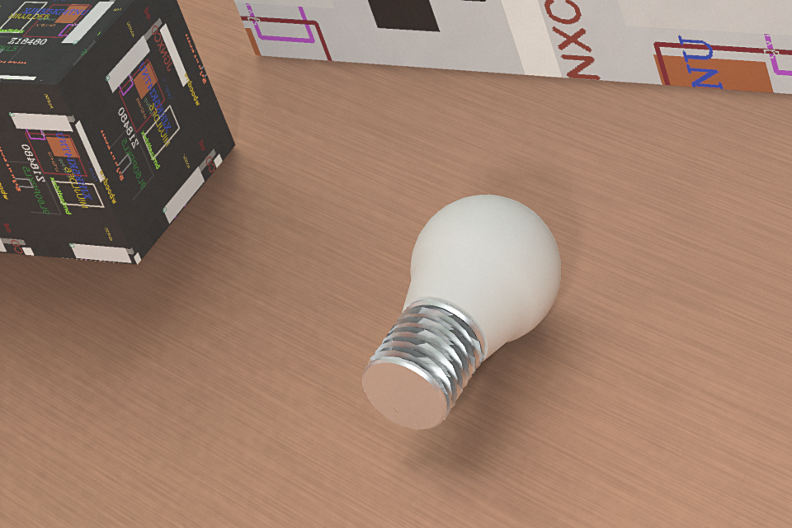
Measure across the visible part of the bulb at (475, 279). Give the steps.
True span ≈ 7.0 cm
Endpoints: (365, 392), (538, 216)
Apparent span = √((538 - 365)² + (392 - 216)²) = 247 px
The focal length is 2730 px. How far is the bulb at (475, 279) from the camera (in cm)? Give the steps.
Distance from the camera = focal length × true span / apparent span = 2730 × 7.0 / 247 = 77.4 cm
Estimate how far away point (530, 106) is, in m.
0.859
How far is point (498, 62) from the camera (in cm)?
87.6
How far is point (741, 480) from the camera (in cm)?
69.1
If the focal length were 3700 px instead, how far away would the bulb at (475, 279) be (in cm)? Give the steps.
Distance from the camera = focal length × true span / apparent span = 3700 × 7.0 / 247 = 104.9 cm
